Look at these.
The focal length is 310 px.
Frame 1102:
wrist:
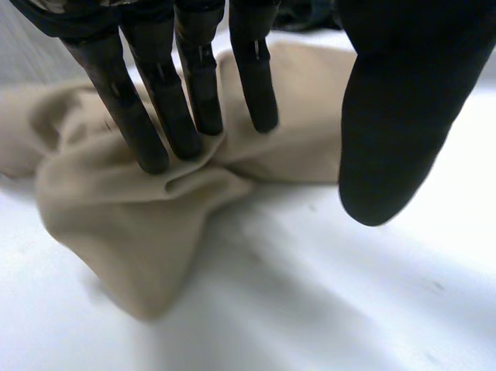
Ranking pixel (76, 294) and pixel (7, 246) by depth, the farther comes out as pixel (7, 246).
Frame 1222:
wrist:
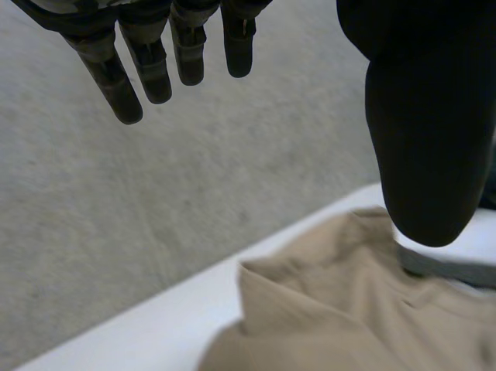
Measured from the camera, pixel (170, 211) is 634 millimetres away.
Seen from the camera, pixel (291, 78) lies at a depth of 796 millimetres.
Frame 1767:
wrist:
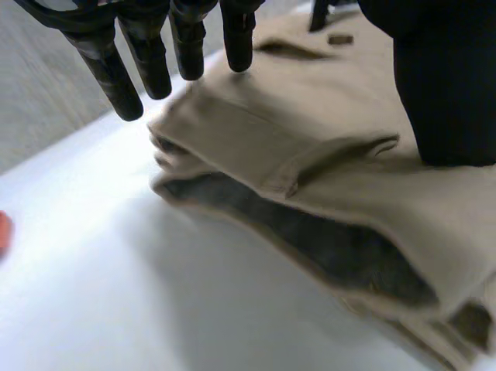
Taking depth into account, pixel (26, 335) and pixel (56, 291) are 26 millimetres apart.
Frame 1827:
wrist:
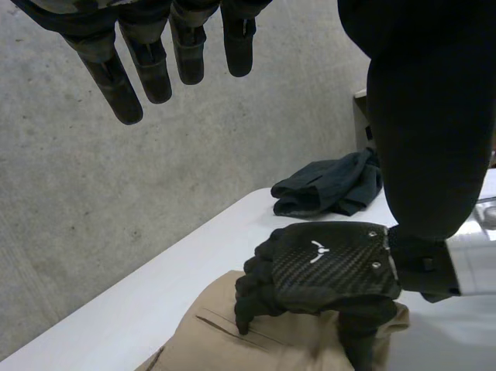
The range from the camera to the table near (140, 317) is 500 millimetres.
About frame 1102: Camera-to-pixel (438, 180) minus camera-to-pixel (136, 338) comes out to 67 millimetres.
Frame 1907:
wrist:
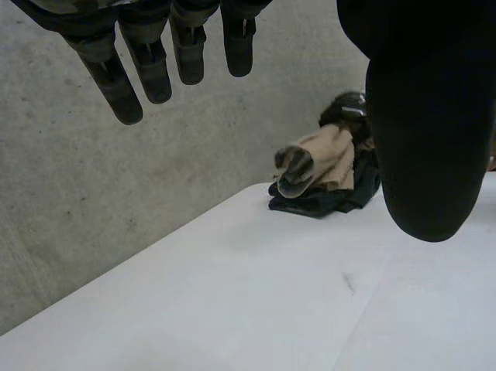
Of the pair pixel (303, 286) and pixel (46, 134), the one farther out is pixel (46, 134).
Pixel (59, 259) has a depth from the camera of 600 millimetres.
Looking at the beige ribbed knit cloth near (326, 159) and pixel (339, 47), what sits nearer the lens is the beige ribbed knit cloth near (326, 159).
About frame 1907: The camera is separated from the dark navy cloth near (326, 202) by 607 millimetres.
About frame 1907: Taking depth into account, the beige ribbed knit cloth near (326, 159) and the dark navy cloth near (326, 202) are 90 millimetres apart.
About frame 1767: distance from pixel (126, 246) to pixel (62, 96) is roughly 438 millimetres
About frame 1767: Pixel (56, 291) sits 175 millimetres from the camera.
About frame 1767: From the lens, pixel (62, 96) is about 506 millimetres away.
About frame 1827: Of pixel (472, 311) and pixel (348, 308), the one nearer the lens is pixel (348, 308).
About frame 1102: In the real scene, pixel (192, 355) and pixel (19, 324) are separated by 116 millimetres, point to point.
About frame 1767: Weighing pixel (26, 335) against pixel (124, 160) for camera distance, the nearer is pixel (26, 335).
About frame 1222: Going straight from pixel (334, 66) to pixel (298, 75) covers 139 millimetres.
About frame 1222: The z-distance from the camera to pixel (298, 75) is 806 millimetres.
